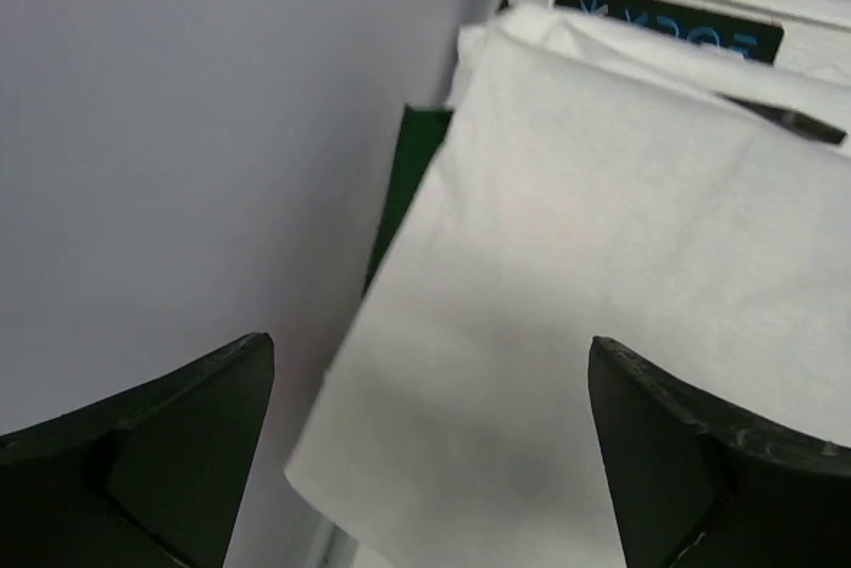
Input: Would the green cloth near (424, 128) remain out ahead of the end effector after it moves 300 mm forward?
Output: No
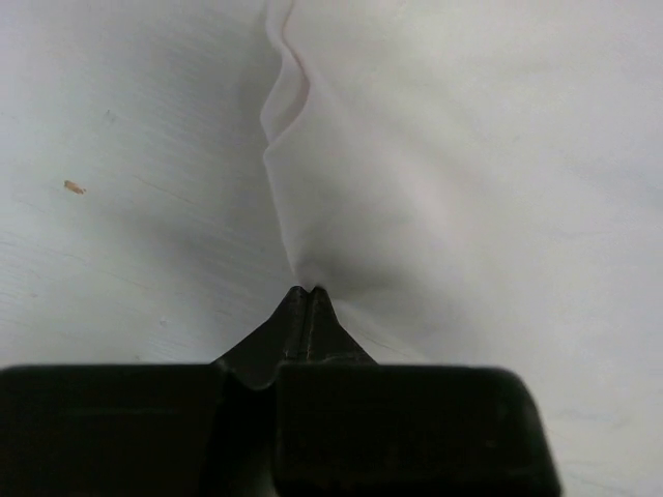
Input: Would the pinched white cloth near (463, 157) remain out ahead of the end effector after it moves 10 mm forward?
Output: Yes
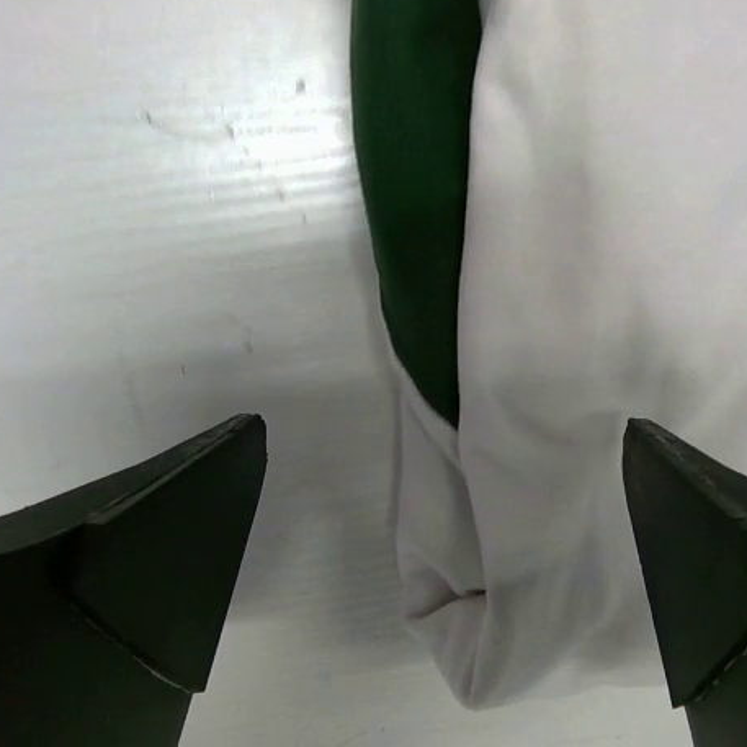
Input: Would the green cloth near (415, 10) remain out ahead of the end effector after it moves 40 mm forward?
Output: Yes
